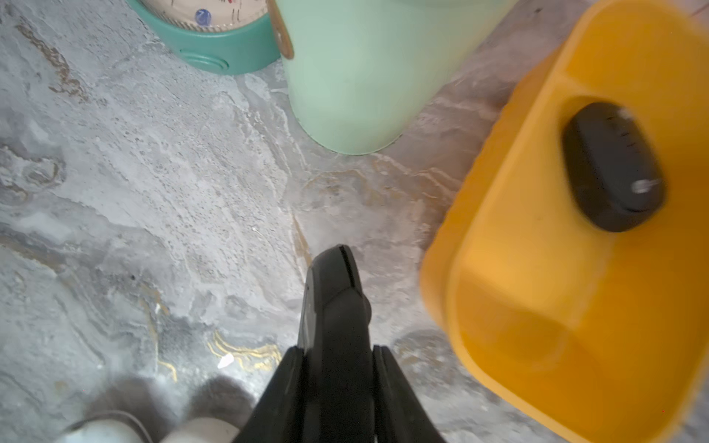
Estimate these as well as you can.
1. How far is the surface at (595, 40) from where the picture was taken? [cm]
17.3 cm
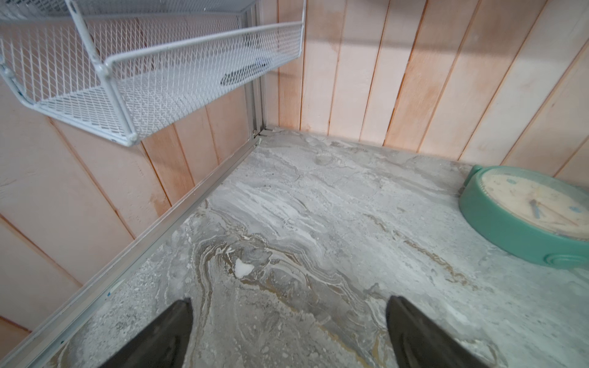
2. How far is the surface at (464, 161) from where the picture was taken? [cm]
38.2 cm
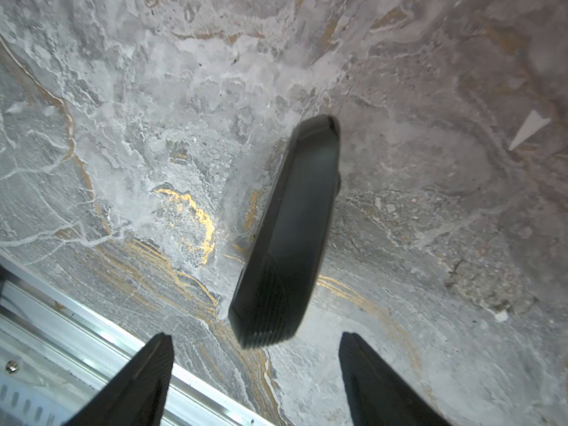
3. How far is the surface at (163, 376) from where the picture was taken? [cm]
8.4 cm
